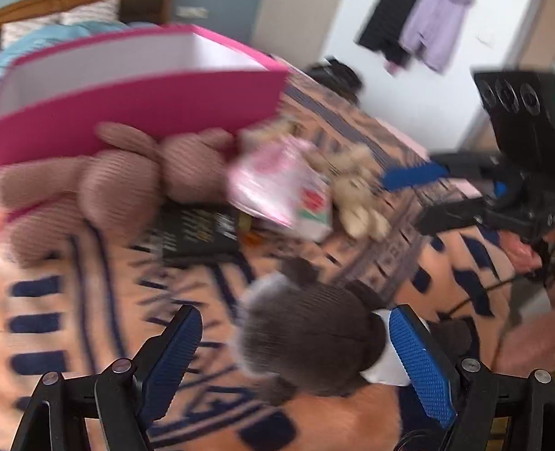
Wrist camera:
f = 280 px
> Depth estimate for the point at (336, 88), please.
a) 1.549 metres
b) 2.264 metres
a) 1.549 metres
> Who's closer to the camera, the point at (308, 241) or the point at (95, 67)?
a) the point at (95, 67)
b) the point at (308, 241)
b) the point at (308, 241)
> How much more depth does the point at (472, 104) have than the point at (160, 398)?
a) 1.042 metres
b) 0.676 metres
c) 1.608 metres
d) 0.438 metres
a) 1.042 metres
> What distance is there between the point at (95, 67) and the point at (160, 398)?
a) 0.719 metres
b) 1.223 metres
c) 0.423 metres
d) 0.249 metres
c) 0.423 metres
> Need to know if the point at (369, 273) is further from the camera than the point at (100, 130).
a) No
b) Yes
b) Yes
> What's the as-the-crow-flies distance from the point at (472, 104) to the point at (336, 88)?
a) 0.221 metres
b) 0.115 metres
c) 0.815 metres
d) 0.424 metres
c) 0.815 metres
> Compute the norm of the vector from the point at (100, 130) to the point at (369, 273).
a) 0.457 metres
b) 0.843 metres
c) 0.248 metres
c) 0.248 metres
